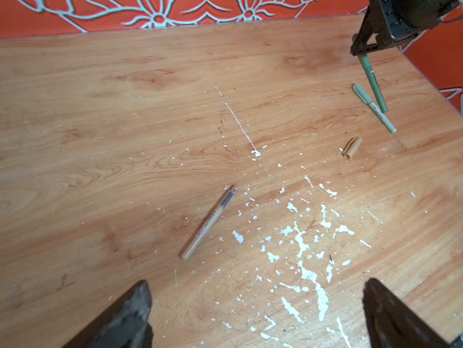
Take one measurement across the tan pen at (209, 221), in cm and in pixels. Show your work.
Actual span ≈ 12.1 cm
Endpoints: (182, 258), (235, 187)
Apparent span = √((235 - 182)² + (258 - 187)²) = 89 px
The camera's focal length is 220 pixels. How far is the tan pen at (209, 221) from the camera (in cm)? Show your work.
Depth = focal length × actual span / apparent span = 220 × 12.1 / 89 = 29.9 cm
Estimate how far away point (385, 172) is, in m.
0.418
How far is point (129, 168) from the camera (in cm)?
33.7
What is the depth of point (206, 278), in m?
0.285
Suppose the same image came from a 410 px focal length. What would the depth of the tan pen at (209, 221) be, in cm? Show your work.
Depth = focal length × actual span / apparent span = 410 × 12.1 / 89 = 55.7 cm
